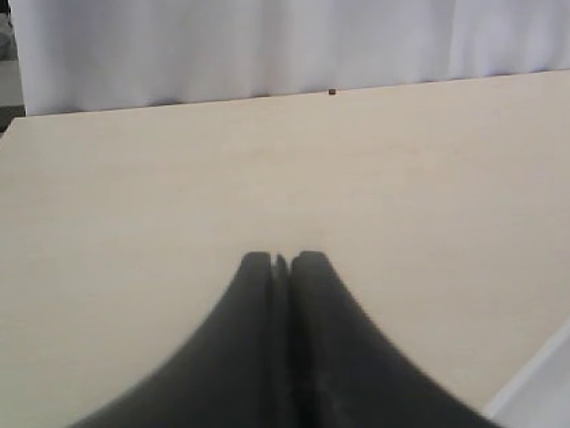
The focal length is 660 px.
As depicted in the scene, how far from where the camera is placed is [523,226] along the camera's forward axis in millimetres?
507

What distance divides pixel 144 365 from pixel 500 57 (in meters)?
0.529

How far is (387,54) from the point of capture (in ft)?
2.381

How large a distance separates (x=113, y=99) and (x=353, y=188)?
323 millimetres

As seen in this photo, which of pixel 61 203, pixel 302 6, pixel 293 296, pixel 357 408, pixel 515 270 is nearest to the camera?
pixel 357 408

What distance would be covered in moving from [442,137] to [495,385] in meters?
0.300

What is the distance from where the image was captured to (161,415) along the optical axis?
0.066 metres

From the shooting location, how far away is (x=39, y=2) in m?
0.677

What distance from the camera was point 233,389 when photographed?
0.240 ft

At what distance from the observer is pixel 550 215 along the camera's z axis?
20.38 inches

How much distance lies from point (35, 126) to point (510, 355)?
1.777 feet

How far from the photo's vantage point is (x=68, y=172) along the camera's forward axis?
631 millimetres

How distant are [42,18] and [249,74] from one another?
0.738ft

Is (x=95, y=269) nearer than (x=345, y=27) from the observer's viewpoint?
Yes

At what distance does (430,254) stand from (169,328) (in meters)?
0.192

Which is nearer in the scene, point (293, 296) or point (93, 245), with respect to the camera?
point (293, 296)

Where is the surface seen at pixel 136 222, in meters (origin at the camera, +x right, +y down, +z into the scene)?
(-0.122, 0.006, 0.551)

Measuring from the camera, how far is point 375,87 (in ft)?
2.443

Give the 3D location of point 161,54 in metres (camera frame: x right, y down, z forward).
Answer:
(-0.135, -0.173, 0.714)

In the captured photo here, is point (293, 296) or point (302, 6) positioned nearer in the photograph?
point (293, 296)

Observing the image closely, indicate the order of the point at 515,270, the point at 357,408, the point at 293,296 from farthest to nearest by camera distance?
the point at 515,270 → the point at 293,296 → the point at 357,408

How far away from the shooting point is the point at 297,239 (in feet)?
1.686

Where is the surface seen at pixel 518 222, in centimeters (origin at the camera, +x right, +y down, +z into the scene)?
(17.9, 0.6, 51.2)
